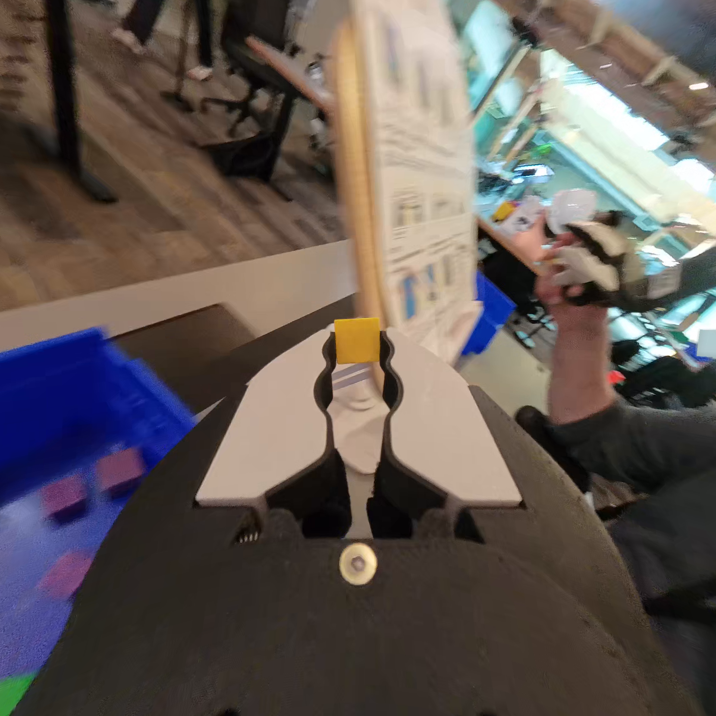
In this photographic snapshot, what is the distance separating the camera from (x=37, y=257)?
1.08 metres

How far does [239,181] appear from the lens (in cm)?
220.5

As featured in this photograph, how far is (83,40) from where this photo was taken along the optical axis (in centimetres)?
230.7

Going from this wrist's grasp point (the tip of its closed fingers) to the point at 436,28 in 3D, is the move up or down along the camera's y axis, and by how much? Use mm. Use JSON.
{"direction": "up", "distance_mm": 272}

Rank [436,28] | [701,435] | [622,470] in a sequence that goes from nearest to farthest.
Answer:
[436,28] → [701,435] → [622,470]

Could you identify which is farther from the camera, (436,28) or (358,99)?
(436,28)

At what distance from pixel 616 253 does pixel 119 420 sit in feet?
1.84

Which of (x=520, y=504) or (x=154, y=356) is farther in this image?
(x=154, y=356)

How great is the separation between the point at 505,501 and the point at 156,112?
125.81 inches

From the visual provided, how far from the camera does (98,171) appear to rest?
1511mm

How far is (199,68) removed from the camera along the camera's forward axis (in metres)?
2.97

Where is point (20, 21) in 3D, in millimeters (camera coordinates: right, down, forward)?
(-2220, -2212, 1977)

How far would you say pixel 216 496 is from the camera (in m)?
0.06

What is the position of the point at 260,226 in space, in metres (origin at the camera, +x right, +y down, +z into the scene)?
(-0.641, -0.870, 1.982)

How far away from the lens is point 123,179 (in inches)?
61.91

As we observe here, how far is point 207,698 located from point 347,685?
17 mm

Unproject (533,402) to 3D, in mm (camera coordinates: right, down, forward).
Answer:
(418, 106, 717)

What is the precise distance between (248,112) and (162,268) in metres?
2.24

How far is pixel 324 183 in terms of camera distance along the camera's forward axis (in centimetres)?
307.7

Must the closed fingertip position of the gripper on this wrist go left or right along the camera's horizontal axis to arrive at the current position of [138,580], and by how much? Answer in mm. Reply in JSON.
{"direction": "left", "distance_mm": 37}

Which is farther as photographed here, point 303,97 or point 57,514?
point 303,97

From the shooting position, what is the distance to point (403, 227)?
0.21m

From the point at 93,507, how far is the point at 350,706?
28.6cm

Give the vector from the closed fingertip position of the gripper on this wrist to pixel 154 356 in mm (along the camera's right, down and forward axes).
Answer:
(-221, 9, 182)

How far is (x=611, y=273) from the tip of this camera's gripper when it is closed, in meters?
0.39

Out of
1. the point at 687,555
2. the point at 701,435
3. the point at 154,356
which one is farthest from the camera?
the point at 701,435
